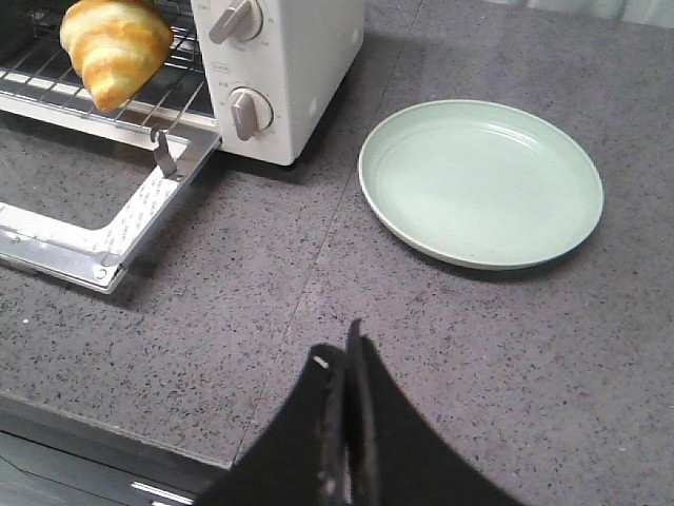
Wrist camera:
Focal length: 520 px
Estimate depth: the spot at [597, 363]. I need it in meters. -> 0.349 m
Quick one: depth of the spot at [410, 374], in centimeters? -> 34.1 cm
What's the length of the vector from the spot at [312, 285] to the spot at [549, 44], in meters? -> 0.441 m
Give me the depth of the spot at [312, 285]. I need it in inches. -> 15.2 in
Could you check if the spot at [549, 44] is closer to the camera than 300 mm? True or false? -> False
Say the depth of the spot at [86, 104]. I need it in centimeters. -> 45.7 cm
